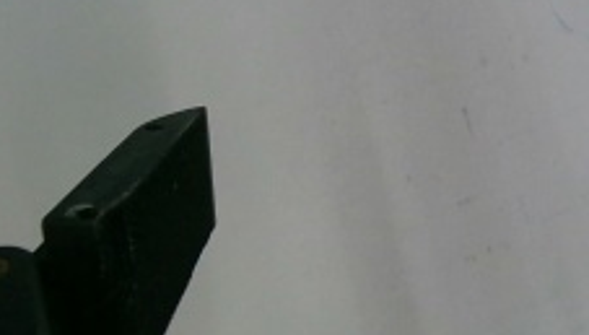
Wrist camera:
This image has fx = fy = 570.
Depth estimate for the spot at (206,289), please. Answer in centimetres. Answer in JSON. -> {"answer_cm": 27.2}
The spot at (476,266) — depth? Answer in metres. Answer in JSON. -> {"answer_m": 0.272}
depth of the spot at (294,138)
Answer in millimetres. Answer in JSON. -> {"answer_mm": 273}
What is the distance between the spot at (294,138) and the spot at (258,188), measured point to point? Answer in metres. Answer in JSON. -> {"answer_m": 0.029}
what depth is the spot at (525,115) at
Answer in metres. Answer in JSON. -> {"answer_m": 0.273}
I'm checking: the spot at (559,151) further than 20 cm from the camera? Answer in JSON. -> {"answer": true}
